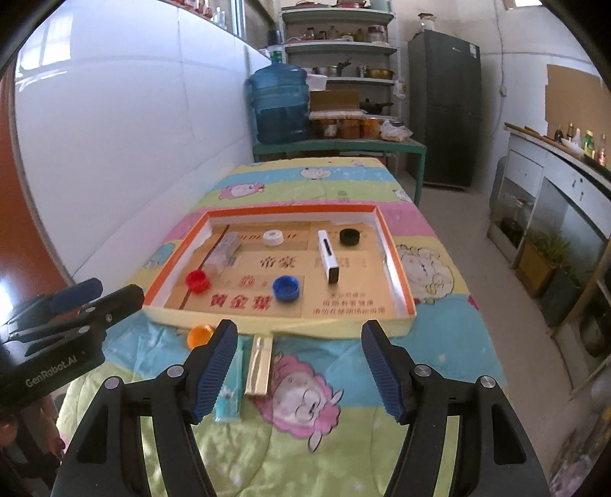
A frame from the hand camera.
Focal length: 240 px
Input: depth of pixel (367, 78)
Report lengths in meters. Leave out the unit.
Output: 1.490
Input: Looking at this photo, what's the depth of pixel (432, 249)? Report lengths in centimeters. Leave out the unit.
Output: 31.9
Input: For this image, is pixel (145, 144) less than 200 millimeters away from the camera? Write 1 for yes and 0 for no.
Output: 0
